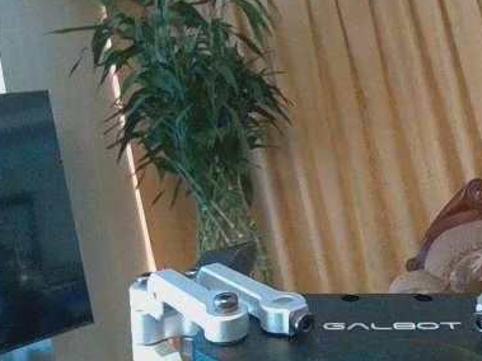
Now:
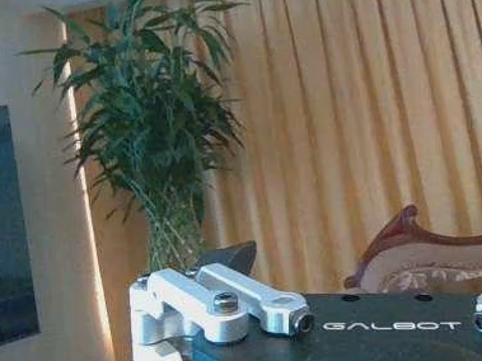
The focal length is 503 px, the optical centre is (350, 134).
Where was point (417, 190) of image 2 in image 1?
[481, 162]
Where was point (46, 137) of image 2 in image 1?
[91, 123]
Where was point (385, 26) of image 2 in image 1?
out of view
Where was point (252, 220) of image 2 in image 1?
[303, 201]
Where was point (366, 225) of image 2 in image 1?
[427, 202]
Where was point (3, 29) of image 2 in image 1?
[40, 13]
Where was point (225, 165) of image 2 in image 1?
[273, 143]
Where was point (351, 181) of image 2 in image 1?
[407, 155]
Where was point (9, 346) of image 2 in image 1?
[66, 335]
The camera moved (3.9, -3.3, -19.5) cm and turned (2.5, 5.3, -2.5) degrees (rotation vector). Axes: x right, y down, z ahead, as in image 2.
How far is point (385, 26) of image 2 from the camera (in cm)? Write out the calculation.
Same point in image 1: out of view, so can't triangulate
Estimated depth ≈ 282.8 cm
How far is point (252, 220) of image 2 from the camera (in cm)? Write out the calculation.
Same point in image 1: (303, 201)
Lens distortion: small
Corrected for the turn = (303, 201) rotated by (-2.5, -5.3, 2.5) degrees = (252, 221)
Parallax in y = 221 − 220 = 1 px, too small to triangulate
Estimated depth ≈ 279.1 cm
